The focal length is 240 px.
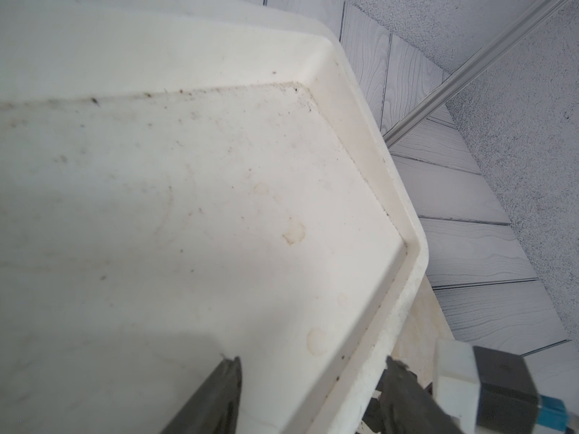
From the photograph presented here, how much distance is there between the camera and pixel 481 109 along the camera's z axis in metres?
0.559

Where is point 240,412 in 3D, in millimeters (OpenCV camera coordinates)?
(-20, 75, 98)

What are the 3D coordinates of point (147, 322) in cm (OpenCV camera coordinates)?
(-5.2, 3.6, 9.0)

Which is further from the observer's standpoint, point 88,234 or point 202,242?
point 202,242

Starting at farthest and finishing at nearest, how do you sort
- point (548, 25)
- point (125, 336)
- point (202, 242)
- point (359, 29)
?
1. point (548, 25)
2. point (359, 29)
3. point (202, 242)
4. point (125, 336)

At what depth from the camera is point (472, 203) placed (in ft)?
1.905

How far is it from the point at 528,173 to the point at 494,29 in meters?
0.287

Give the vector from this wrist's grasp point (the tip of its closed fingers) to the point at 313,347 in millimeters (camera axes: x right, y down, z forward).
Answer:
(8, 10, 34)

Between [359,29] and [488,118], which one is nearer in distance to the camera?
[359,29]

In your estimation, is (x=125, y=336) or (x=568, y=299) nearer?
(x=125, y=336)

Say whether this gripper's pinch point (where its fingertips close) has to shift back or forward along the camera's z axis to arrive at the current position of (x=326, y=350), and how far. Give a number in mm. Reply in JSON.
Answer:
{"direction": "forward", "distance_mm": 37}

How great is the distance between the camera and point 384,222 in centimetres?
19.5

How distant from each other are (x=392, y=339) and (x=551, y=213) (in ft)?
1.938

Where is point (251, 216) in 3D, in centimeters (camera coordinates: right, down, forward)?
(-1.9, 0.0, 12.7)

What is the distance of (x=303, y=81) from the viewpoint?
0.183 meters

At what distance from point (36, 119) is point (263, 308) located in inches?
4.23

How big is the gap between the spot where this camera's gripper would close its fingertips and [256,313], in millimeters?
32

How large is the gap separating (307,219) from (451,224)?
0.629 m

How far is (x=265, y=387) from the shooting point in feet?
0.348

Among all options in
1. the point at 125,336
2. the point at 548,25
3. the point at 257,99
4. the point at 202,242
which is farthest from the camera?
the point at 548,25

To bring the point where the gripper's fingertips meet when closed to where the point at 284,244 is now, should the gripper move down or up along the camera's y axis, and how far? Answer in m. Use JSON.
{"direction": "up", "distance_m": 0.040}

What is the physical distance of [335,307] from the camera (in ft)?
0.465

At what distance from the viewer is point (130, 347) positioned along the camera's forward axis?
0.085m

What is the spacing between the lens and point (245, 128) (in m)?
0.141

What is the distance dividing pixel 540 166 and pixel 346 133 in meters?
0.569

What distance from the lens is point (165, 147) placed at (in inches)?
4.41

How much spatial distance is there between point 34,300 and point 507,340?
809mm
